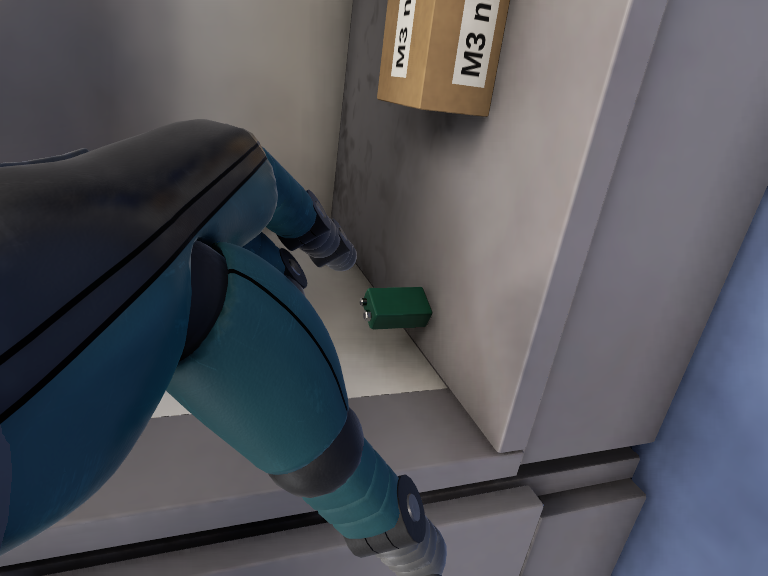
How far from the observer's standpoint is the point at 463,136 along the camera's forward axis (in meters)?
0.325

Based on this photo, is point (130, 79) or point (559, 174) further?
point (130, 79)

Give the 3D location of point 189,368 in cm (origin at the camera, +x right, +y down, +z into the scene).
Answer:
(-3.2, 1.3, 8.6)

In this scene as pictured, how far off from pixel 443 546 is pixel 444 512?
0.528ft

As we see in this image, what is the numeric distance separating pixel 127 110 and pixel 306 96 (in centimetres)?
17.3

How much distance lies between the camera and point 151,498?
0.239m

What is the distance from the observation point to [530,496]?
316 millimetres

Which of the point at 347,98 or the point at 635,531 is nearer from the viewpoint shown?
the point at 635,531

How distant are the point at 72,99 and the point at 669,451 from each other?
22.23 inches

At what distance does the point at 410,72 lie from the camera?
291 mm

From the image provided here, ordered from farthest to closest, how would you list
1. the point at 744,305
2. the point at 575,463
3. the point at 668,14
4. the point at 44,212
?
the point at 575,463, the point at 744,305, the point at 668,14, the point at 44,212

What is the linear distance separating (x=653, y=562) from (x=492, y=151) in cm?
29.6

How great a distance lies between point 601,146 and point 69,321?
224 mm

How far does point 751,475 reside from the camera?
0.293m

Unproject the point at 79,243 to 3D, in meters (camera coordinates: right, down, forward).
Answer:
(-0.038, -0.006, 0.065)

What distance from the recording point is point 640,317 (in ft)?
0.958

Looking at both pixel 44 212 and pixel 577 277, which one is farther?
pixel 577 277

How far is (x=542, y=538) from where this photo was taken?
0.336 meters

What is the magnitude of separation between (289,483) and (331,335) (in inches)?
11.24

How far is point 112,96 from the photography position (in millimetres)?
489

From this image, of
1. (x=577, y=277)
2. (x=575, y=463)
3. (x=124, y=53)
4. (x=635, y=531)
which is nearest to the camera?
(x=577, y=277)

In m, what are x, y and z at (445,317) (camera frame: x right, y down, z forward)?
(0.041, 0.020, 0.352)

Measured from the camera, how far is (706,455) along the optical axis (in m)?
0.318
